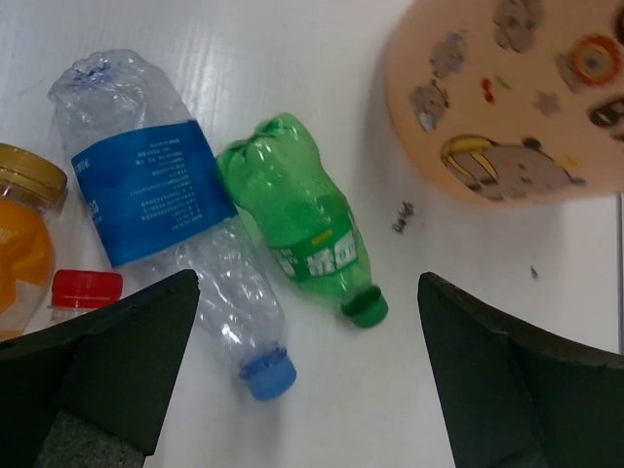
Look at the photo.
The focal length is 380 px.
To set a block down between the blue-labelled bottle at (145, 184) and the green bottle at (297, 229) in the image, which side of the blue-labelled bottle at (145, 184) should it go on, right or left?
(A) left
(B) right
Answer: B
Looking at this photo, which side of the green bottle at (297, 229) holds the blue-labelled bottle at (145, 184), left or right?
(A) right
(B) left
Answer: B
